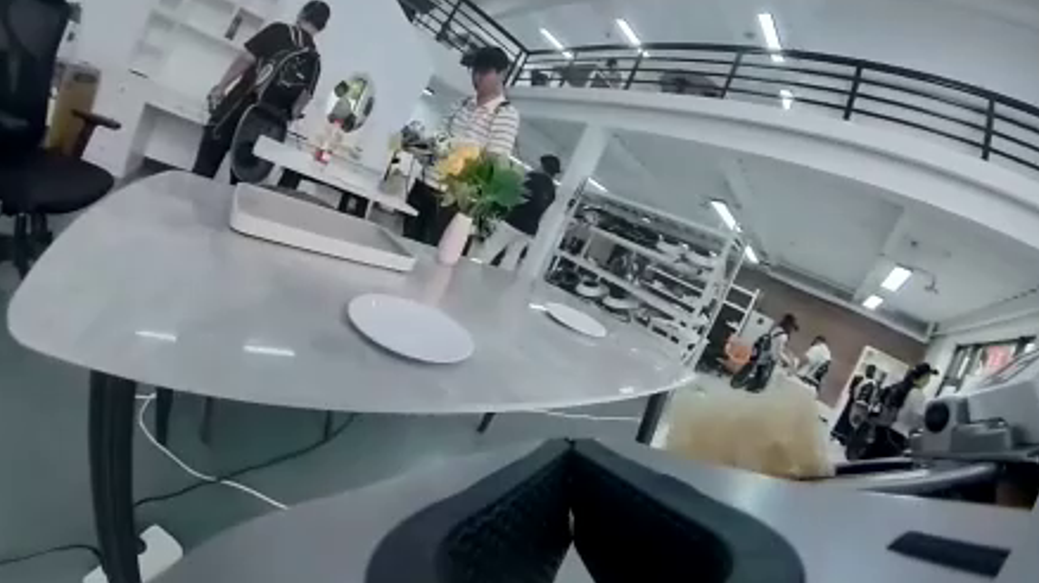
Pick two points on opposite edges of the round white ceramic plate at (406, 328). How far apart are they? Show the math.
Real size ≈ 14.7 cm
Edges: (348, 308), (472, 349)
Size in the image = √((472 - 348)² + (349 - 308)²) = 131 px
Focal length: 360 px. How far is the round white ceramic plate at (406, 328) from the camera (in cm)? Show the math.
Distance = focal length × real size / size in the image = 360 × 14.7 / 131 = 40.4 cm
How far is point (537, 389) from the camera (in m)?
0.41
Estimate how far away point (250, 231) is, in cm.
39.5
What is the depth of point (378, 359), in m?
0.31
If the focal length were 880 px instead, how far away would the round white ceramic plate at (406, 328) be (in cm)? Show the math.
Distance = focal length × real size / size in the image = 880 × 14.7 / 131 = 98.7 cm
